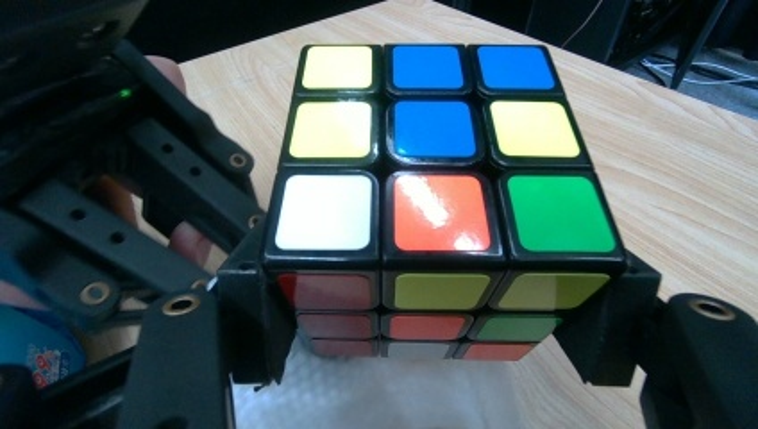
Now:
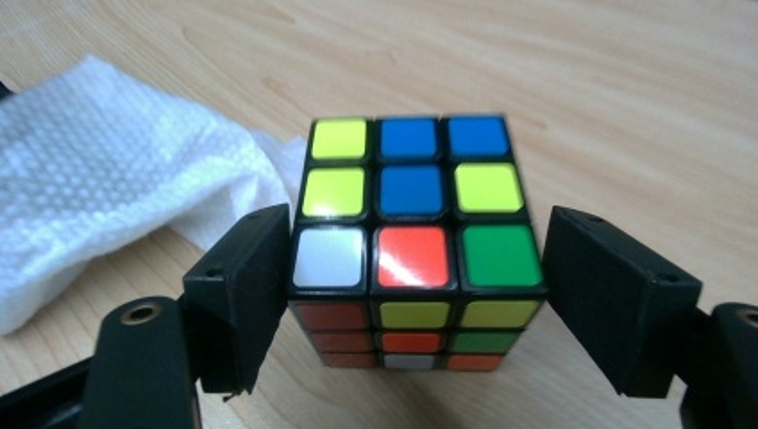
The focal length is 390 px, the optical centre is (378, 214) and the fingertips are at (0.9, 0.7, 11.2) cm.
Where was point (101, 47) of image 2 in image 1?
[256, 119]
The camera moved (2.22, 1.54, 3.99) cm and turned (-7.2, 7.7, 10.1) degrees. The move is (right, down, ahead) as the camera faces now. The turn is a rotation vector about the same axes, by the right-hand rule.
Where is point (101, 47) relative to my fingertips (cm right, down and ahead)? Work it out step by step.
In image 1: (256, 119)
Lens distortion: small
Without the rotation = (256, 119) rotated by (7.2, -7.7, -10.1) degrees = (169, 89)
Shift in x = 169 − 101 = 68 px
Pixels from centre = 169 − 378 = -209 px
Depth = (focal length × move right − pixels from centre × move ahead) / shift = (390 × 2.22 − (-209) × 3.99) / 68 = (865.8 − (-833.91)) / 68 = 1699.71 / 68 = 25.0 cm
Right of the camera ≈ -18.0 cm
Down from the camera ≈ -10.8 cm
From the fingertips = (right, down, depth) − fingertips = (-18.0, -10.8, 25.0) − (0.9, 0.7, 11.2) = (-18.9, -11.5, 13.8) cm
Between the fingers? no
